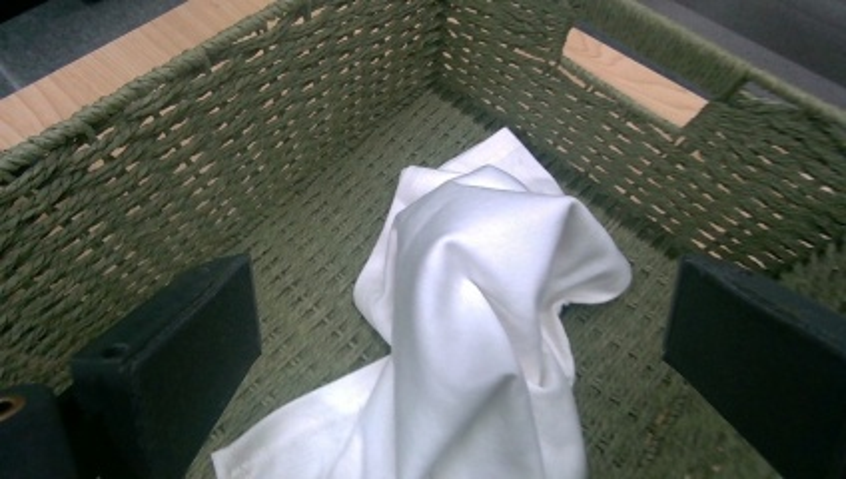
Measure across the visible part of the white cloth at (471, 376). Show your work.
Physical size ≈ 13.2 cm
Opposite edges: (355, 298), (583, 451)
Apparent size = sqrt((583 - 355)^2 + (451 - 298)^2) = 275 px
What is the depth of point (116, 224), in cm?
19.1
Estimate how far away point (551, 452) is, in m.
0.169
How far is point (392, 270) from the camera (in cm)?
22.7
